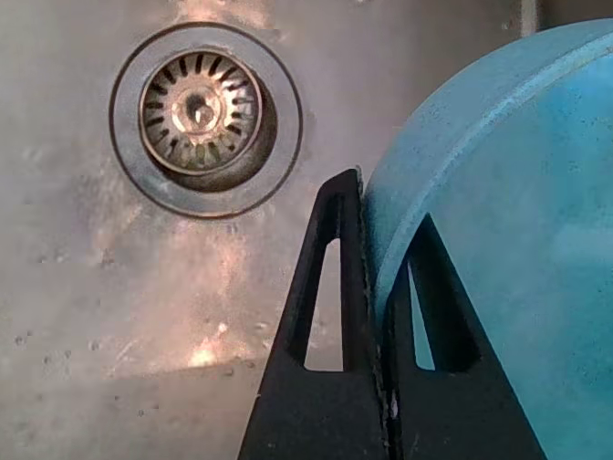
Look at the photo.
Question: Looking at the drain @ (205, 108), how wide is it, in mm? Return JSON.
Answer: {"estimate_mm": 113}

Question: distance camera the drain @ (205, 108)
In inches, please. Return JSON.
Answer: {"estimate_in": 13.8}

